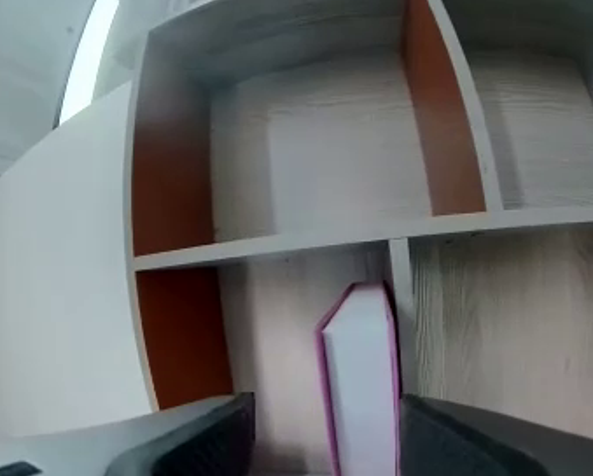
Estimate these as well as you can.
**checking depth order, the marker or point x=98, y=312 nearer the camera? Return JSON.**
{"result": null}

**distance from point x=109, y=70 to point x=112, y=378 (cm)? Return JSON.**
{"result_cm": 58.3}

**Point to the book. Return JSON.**
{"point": [366, 420]}

